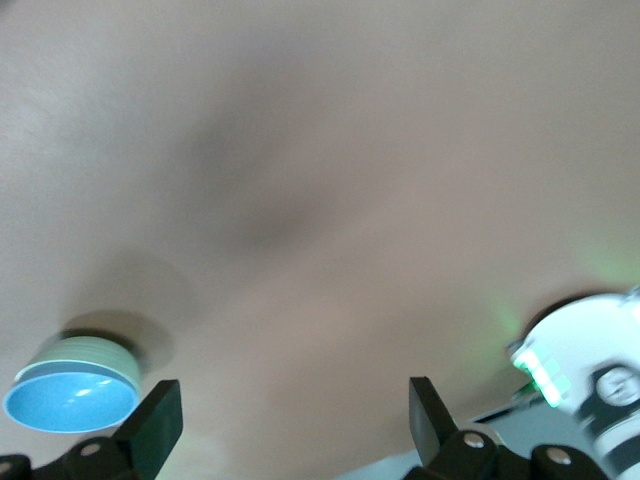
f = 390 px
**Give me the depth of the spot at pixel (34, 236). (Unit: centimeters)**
38.1 centimeters

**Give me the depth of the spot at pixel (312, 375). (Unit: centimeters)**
58.2 centimeters

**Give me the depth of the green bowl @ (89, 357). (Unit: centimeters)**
43.0 centimeters

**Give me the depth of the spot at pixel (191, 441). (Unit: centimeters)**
69.3 centimeters

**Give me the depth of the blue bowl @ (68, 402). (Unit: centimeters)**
47.9 centimeters

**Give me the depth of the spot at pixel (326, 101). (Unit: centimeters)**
31.5 centimeters

